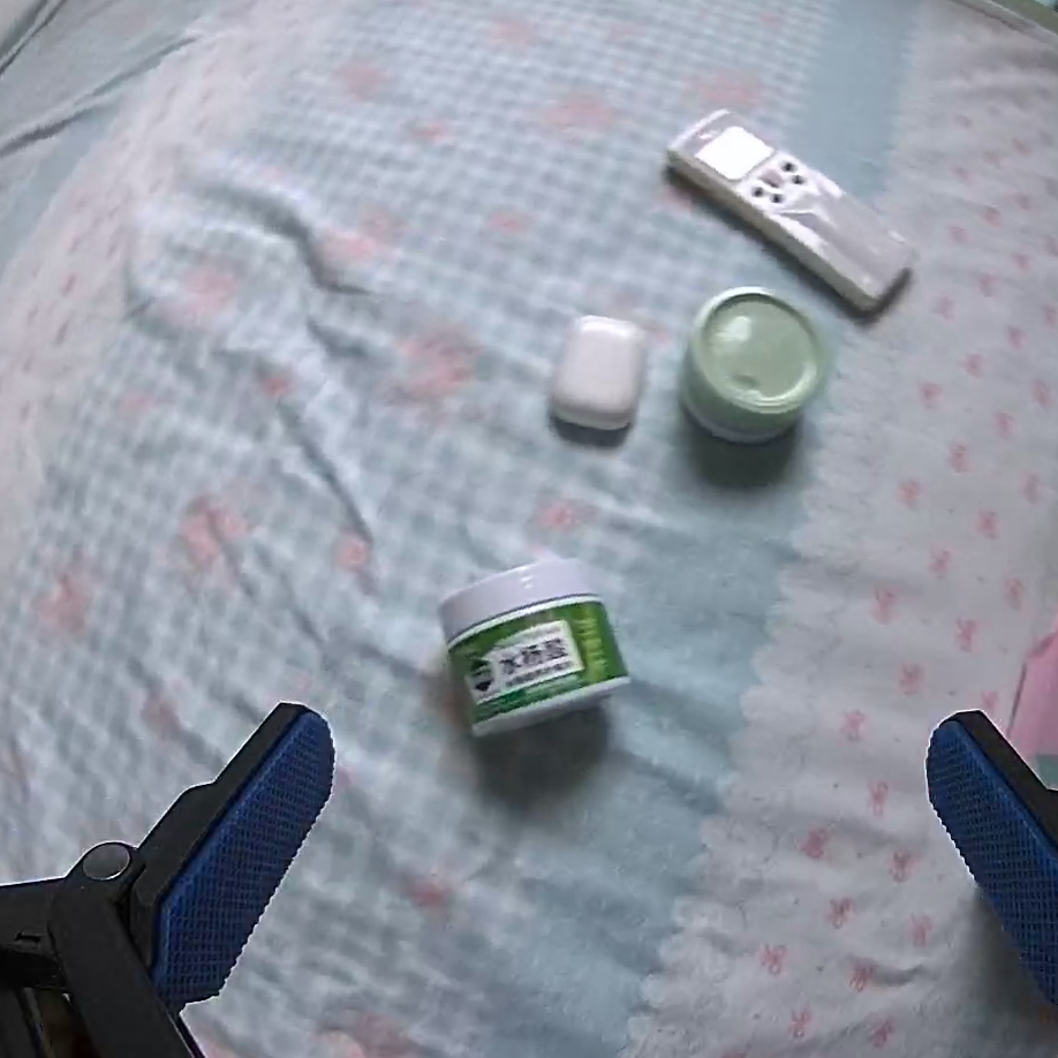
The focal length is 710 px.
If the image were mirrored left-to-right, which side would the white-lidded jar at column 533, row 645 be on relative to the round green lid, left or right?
Right.

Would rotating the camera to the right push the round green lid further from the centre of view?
No.

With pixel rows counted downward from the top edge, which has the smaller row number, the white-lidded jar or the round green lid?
The round green lid.

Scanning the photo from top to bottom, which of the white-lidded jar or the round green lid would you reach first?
The round green lid.

